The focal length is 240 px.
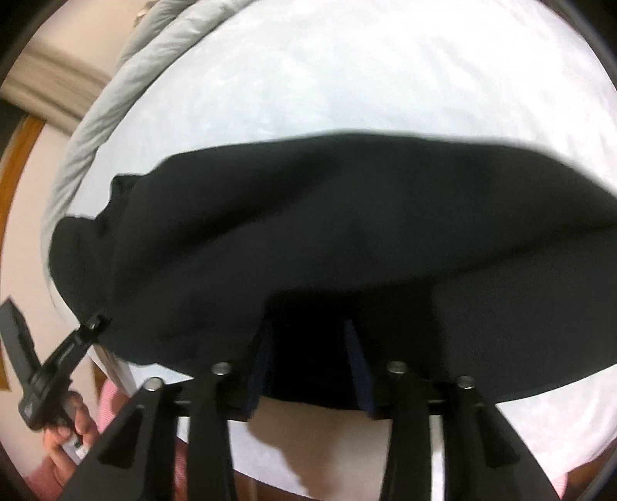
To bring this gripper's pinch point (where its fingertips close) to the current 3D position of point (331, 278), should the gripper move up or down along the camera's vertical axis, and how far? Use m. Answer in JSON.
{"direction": "up", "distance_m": 0.029}

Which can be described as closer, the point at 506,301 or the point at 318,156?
the point at 506,301

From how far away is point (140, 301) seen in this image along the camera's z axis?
165mm

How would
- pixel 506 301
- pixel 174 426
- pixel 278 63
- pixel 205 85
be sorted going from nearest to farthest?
pixel 174 426 → pixel 506 301 → pixel 278 63 → pixel 205 85

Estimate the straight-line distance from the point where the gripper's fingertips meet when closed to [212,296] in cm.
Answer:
6.8

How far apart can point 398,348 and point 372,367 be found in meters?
0.037

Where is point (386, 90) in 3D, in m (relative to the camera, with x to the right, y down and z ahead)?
(0.062, -0.140, 0.143)

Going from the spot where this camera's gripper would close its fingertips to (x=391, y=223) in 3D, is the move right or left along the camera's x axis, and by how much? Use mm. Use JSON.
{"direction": "right", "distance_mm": 43}

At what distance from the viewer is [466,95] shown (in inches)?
4.61

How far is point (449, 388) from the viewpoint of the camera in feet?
0.218

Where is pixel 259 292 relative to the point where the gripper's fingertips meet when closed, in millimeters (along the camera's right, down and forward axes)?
(-30, -20, 5)

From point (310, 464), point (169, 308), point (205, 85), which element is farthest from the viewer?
point (205, 85)

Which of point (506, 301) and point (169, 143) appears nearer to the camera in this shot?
point (506, 301)

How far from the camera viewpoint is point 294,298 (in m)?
0.128

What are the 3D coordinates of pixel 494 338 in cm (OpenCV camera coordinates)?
(9.9, 4.0, 9.2)

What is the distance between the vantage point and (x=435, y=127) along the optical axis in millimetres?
124

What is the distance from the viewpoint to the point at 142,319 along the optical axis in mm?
162

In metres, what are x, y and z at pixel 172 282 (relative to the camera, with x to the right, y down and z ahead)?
(-0.103, 0.013, 0.156)

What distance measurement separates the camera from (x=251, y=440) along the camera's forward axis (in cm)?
12.9

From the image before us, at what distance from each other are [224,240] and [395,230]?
106 mm

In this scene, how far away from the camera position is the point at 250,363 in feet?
0.277

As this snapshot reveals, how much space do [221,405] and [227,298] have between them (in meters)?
0.085

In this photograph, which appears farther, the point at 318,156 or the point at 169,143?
the point at 169,143

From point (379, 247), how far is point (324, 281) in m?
0.034

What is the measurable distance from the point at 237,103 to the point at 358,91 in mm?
133

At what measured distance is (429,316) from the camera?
0.352ft

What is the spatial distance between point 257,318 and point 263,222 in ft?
0.192
